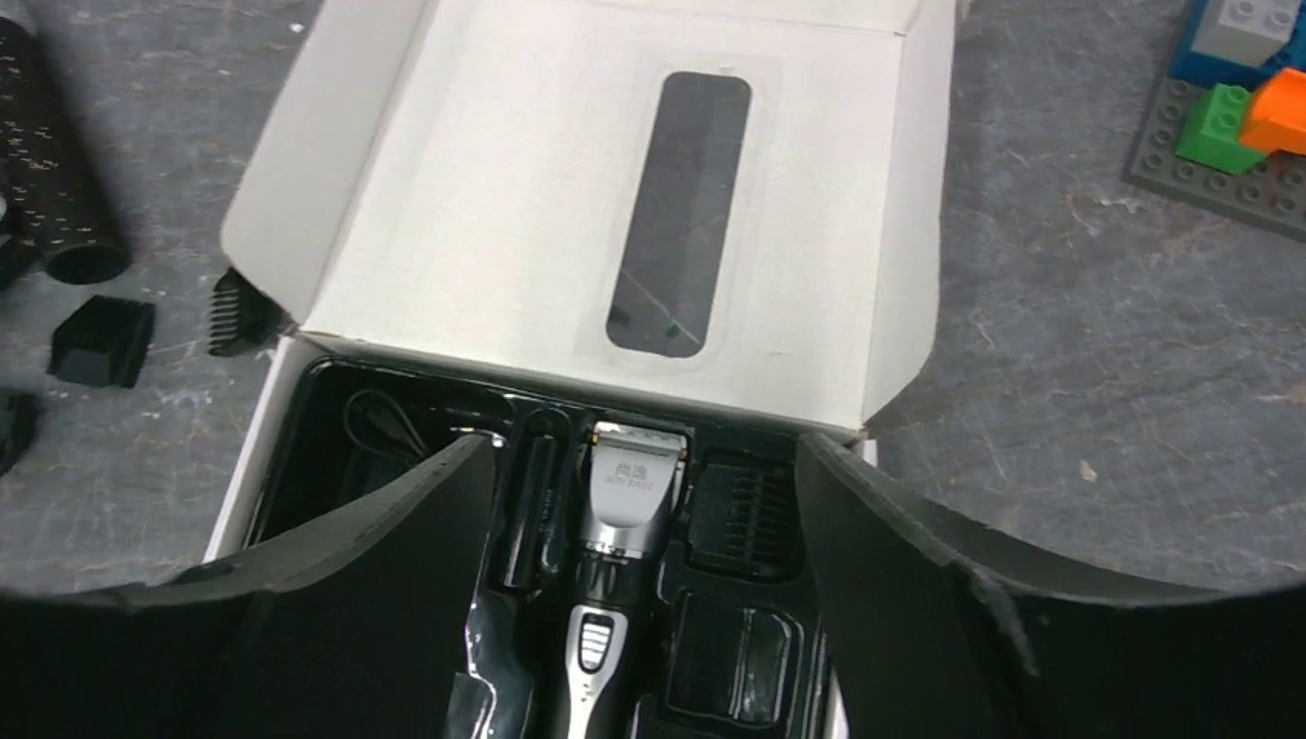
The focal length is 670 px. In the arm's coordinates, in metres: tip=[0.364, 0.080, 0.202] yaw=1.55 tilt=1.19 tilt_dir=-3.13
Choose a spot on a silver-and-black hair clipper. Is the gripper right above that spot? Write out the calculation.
Silver-and-black hair clipper: at (636, 454)
Spot straight below the gripper: (677, 513)
Error right in the picture ≈ -0.019 m
Error up in the picture ≈ 0.027 m
Picture right, in the arm's axes = (cos(yaw), sin(yaw)) = (cos(1.55), sin(1.55)) = (0.021, 1.000)
Picture up, in the arm's axes = (-sin(yaw), cos(yaw)) = (-1.000, 0.021)
Move = error right * picture right + error up * picture up = -0.019 * (0.021, 1.000) + 0.027 * (-1.000, 0.021) = (-0.027, -0.018) m
New position = tip + move = (0.364, 0.080) + (-0.027, -0.018) = (0.337, 0.062) m
Length of the move = sqrt((-0.027)^2 + (-0.018)^2) = 0.032 m
Lined up (within 0.02 m)? 0.032 >= 0.02, so no
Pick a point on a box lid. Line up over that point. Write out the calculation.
Box lid: at (428, 219)
Spot straight below the gripper: (677, 513)
Error right in the picture ≈ -0.117 m
Error up in the picture ≈ 0.139 m
Picture right, in the arm's axes = (cos(yaw), sin(yaw)) = (cos(1.55), sin(1.55)) = (0.021, 1.000)
Picture up, in the arm's axes = (-sin(yaw), cos(yaw)) = (-1.000, 0.021)
Move = error right * picture right + error up * picture up = -0.117 * (0.021, 1.000) + 0.139 * (-1.000, 0.021) = (-0.141, -0.114) m
New position = tip + move = (0.364, 0.080) + (-0.141, -0.114) = (0.223, -0.034) m
Length of the move = sqrt((-0.141)^2 + (-0.114)^2) = 0.181 m
Lined up before the move (within 0.02 m)? 0.181 >= 0.02, so no
